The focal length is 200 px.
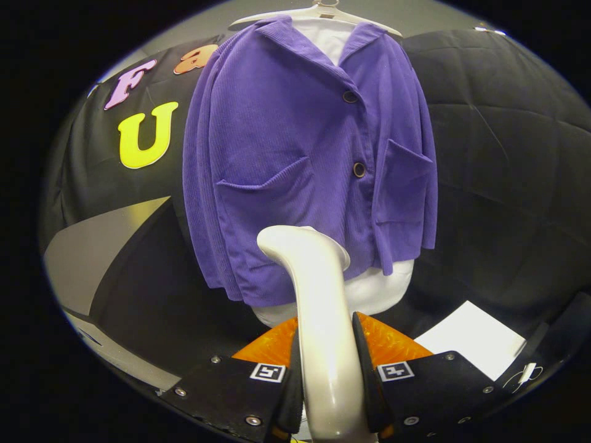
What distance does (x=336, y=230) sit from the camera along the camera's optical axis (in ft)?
0.89

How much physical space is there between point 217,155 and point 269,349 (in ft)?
0.80

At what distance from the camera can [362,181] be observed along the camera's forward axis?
0.26 meters

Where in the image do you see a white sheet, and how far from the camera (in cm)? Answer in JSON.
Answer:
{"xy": [470, 338], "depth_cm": 31.3}

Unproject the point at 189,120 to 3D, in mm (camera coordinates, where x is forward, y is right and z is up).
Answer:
(230, -162, 167)

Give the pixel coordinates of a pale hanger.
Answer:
(319, 13)

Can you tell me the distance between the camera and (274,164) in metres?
0.25

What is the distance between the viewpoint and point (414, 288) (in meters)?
0.78

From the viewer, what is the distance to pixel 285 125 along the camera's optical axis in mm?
236

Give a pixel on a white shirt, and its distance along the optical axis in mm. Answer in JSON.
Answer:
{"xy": [378, 289], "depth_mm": 343}

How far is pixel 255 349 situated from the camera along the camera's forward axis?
0.287 ft

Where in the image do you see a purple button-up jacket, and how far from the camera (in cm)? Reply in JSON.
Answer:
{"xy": [306, 154], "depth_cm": 25.5}

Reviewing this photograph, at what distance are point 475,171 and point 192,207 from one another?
771 millimetres

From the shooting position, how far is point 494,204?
0.40 meters

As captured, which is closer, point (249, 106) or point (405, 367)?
point (405, 367)

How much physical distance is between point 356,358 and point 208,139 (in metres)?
0.30

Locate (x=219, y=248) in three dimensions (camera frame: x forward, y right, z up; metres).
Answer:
(0.268, -0.108, -0.042)

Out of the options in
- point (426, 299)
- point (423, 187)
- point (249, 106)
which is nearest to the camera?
point (249, 106)

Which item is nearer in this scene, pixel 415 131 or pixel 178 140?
pixel 415 131

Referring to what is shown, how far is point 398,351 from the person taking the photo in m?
0.07

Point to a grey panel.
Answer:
(94, 249)

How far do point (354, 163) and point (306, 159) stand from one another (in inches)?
2.54

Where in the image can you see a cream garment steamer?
(316, 289)
